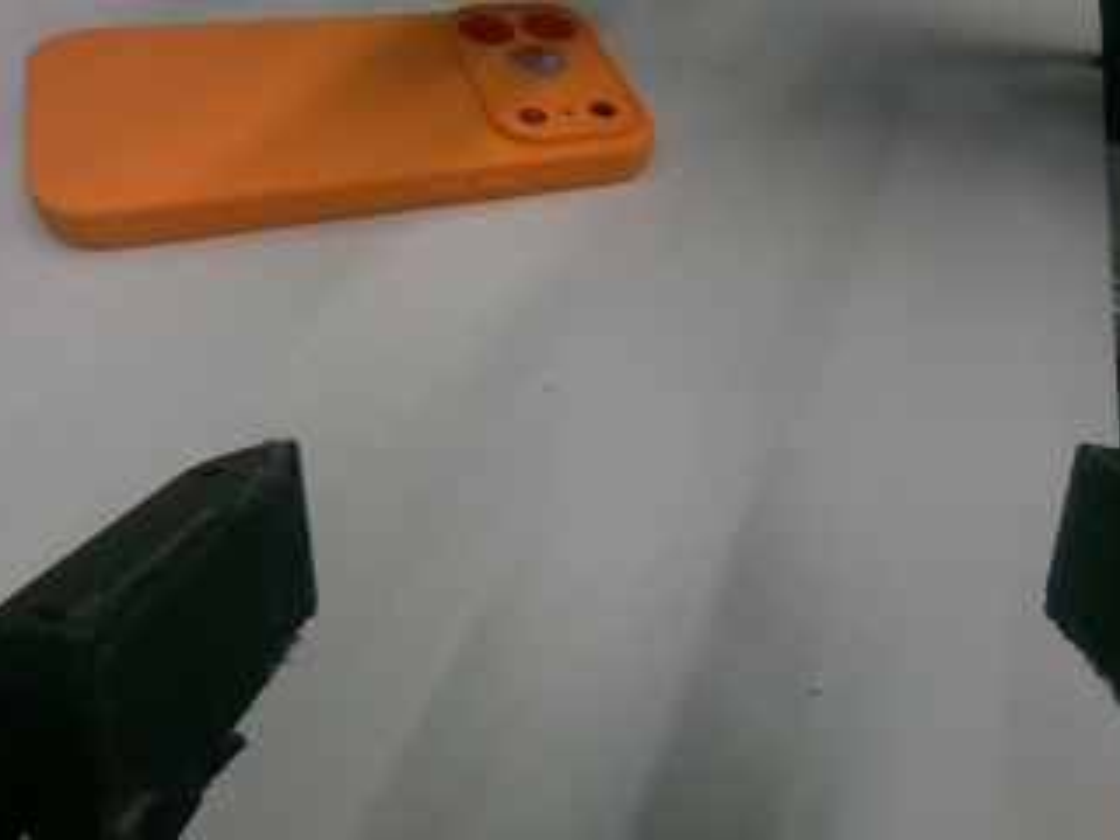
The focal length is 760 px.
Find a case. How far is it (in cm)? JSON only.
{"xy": [327, 120], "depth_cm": 19.2}
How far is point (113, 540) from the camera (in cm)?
6.5
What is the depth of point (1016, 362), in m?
0.199
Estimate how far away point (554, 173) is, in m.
0.201
